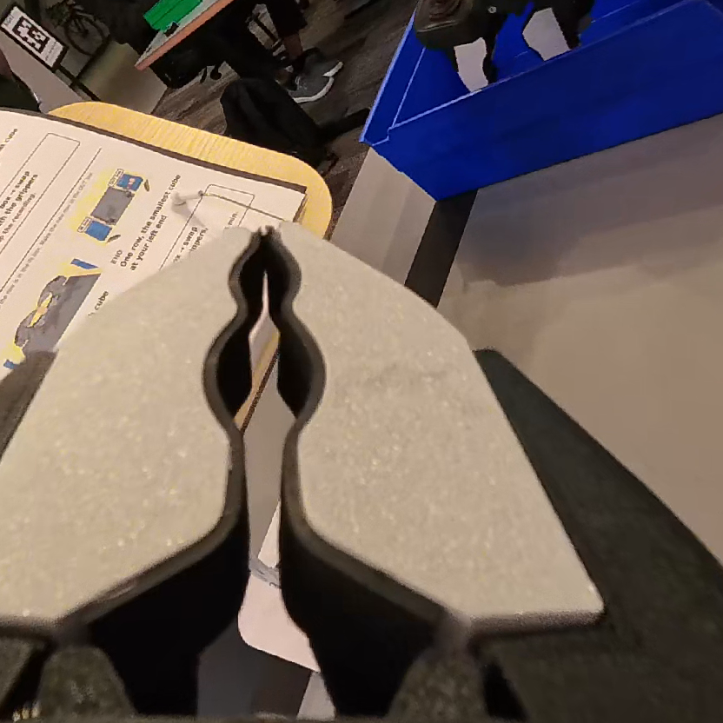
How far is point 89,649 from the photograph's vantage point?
0.061 meters

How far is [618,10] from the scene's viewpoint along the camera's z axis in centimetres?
64.9

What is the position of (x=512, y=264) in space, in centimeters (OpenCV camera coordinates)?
(11.0, -8.0, 56.1)

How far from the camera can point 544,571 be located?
0.072m

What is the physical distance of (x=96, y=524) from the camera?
0.229 feet

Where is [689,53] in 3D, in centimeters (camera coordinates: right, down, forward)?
(20.5, -20.2, 46.4)

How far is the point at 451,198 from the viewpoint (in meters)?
0.661

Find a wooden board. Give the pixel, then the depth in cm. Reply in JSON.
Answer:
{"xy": [294, 174], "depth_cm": 46.9}

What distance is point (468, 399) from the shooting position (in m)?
0.090

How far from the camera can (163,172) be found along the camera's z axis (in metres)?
0.459

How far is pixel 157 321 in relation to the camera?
9.6 centimetres
